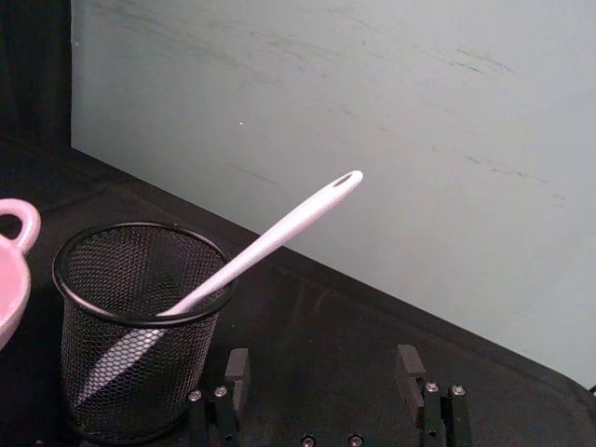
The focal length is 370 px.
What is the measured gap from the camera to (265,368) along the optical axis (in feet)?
0.96

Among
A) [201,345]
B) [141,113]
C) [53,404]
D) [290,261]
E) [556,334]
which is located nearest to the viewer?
[201,345]

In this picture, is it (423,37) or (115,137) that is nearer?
(423,37)

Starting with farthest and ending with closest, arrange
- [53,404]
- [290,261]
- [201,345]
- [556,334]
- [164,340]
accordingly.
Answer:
[556,334] → [290,261] → [53,404] → [201,345] → [164,340]

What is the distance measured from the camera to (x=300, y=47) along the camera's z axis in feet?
2.15

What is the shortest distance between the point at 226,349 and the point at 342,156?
0.48 metres

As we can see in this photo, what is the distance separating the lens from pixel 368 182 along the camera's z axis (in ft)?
2.31

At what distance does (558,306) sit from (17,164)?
882mm

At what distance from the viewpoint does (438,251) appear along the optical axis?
71.0 centimetres

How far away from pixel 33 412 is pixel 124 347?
0.11m

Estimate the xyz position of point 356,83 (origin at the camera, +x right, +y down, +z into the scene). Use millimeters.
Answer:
(104, -250, 647)

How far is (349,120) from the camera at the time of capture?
0.67 meters

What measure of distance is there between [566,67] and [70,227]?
0.70 meters

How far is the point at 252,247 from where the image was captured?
0.634ft

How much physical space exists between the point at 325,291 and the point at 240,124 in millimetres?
460

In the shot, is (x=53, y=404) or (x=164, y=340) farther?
(x=53, y=404)

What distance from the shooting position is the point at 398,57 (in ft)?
2.01

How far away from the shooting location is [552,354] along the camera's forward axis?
71.6cm

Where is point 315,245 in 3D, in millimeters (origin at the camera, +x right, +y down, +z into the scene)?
(38, 45, 785)

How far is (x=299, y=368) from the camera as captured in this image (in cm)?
30.1

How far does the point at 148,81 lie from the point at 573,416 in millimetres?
865

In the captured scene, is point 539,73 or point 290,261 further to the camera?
point 539,73

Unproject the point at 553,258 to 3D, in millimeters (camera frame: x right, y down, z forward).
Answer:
(459, 61, 651)
